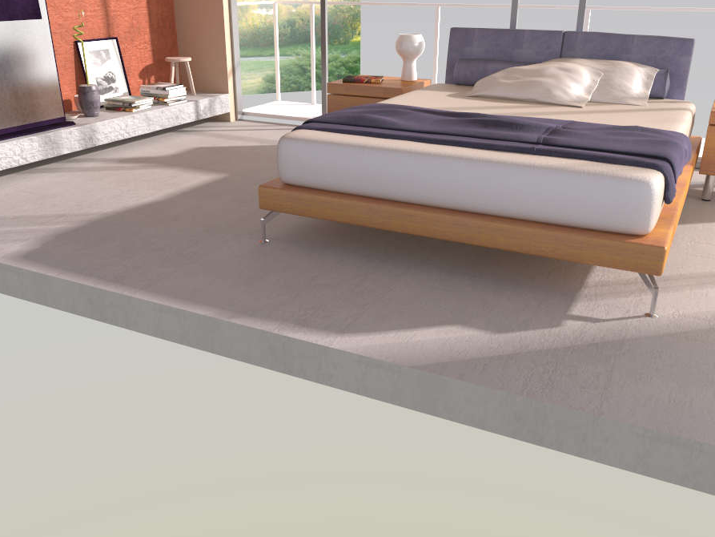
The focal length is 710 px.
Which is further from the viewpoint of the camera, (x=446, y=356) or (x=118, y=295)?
(x=118, y=295)

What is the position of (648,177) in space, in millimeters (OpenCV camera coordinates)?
(1175, -367, 2885)

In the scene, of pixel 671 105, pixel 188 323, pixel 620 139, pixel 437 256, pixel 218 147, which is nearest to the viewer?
pixel 188 323

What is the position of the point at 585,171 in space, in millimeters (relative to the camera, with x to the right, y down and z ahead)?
(947, -400, 2960)

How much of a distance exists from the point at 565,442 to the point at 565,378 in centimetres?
23

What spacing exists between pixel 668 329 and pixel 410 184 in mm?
1266

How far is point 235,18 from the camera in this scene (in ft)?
21.9

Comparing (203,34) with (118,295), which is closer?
(118,295)

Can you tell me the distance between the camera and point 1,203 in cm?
440

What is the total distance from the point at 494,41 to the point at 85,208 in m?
3.09

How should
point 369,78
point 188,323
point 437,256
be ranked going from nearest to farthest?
point 188,323, point 437,256, point 369,78

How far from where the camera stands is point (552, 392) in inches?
95.0

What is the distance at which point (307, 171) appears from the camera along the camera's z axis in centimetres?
355

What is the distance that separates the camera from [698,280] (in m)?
3.32

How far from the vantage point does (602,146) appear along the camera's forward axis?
322 centimetres

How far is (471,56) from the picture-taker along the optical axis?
5296mm

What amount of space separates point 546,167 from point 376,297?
36.0 inches

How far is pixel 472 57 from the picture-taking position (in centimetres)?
529

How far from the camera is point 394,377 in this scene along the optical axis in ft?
8.57

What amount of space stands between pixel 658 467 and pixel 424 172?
63.0 inches

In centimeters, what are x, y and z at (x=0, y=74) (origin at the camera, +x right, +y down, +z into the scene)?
(-241, -130, 477)

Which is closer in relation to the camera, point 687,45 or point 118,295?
point 118,295

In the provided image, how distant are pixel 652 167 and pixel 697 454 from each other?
130 cm
